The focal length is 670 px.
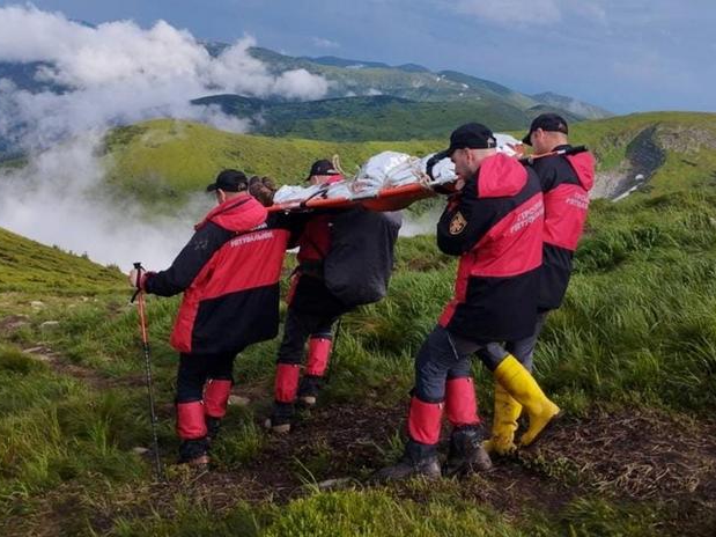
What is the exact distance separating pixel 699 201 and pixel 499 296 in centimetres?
1276

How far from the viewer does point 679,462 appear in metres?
4.95

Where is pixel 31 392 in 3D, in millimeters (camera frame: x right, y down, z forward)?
(-4286, 1634, 8694)

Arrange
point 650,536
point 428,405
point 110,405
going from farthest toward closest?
point 110,405, point 428,405, point 650,536

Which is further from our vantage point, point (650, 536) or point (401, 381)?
point (401, 381)

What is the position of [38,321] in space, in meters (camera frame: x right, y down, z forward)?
(-7.59, 1.25, 15.73)

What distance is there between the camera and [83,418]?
697cm

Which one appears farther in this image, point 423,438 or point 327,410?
point 327,410

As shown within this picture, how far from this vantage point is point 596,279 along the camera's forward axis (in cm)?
949

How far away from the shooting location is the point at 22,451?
6234 mm

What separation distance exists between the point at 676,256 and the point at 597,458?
5.92 metres

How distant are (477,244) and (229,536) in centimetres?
261

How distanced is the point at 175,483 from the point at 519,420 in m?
3.19

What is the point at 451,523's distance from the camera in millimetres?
4148

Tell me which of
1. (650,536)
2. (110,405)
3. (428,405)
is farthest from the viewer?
(110,405)

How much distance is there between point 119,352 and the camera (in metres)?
11.3

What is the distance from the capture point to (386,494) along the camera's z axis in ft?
15.3

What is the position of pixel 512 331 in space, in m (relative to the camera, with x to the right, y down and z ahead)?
(1.16, 0.47, 5.00)

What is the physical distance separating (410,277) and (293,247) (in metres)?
3.93

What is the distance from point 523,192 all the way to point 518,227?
261mm

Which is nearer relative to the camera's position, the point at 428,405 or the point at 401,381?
the point at 428,405

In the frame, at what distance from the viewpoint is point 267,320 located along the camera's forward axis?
6.59 meters

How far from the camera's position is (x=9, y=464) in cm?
604
